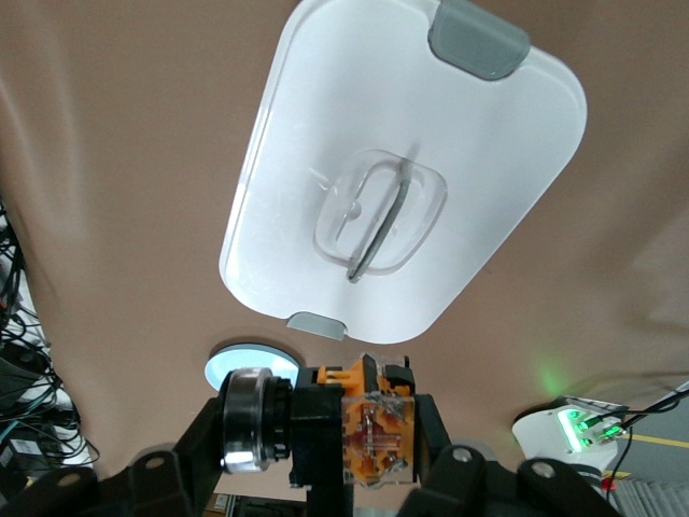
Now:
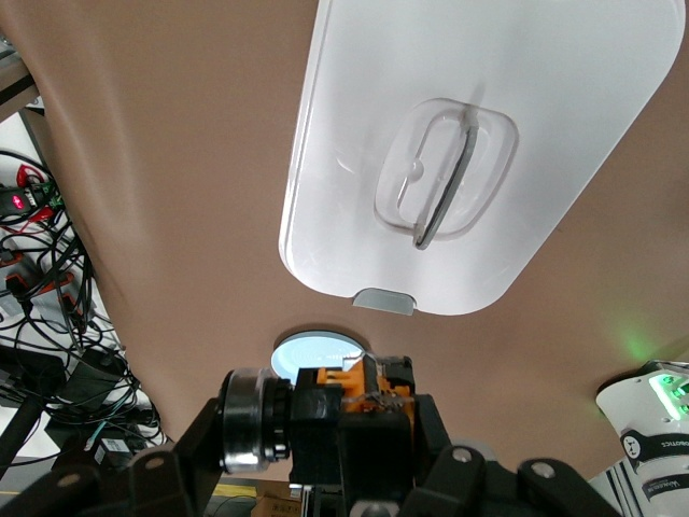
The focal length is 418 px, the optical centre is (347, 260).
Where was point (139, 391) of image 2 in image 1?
[60, 391]
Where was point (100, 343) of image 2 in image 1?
[22, 337]
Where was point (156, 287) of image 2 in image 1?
[92, 285]
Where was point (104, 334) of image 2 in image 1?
[29, 329]
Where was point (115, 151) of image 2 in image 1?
[63, 147]
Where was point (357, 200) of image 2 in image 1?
[298, 230]
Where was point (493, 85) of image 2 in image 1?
[427, 145]
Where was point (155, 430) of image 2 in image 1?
[73, 432]
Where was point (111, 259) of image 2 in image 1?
[45, 253]
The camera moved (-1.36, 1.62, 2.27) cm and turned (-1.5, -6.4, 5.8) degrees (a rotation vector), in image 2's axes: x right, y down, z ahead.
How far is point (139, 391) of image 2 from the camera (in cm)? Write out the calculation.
In image 1: (60, 391)
Lens distortion: small
Without the rotation = (60, 391) rotated by (1.5, 6.4, -5.8) degrees = (139, 395)
Disparity in y = 395 - 391 = 4 px, too small to triangulate
Depth ≈ 91.2 cm
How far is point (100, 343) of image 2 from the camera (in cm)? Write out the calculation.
In image 1: (22, 337)
Lens distortion: small
Without the rotation = (22, 337) rotated by (1.5, 6.4, -5.8) degrees = (100, 348)
Disparity in y = 348 - 343 = 5 px, too small to triangulate
Depth ≈ 79.0 cm
